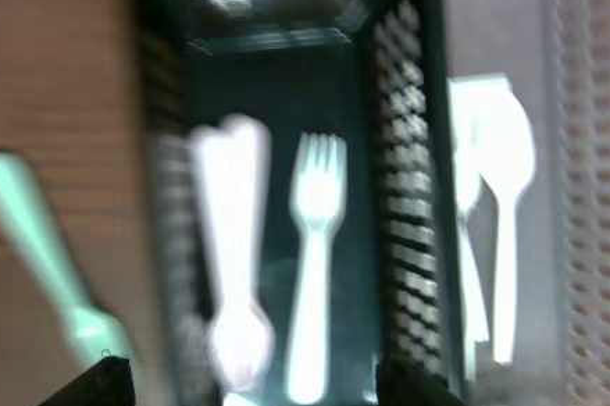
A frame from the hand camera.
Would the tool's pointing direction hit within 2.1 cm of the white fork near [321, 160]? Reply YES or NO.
NO
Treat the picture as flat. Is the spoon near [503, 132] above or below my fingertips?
The spoon near [503, 132] appears above the fingertips in the picture.
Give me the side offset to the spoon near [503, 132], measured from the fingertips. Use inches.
My estimate is 6.0 in to the right.
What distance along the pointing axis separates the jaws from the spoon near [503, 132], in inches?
7.7 in from the fingertips.
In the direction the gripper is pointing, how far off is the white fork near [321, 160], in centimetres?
Close to 18.0 cm.
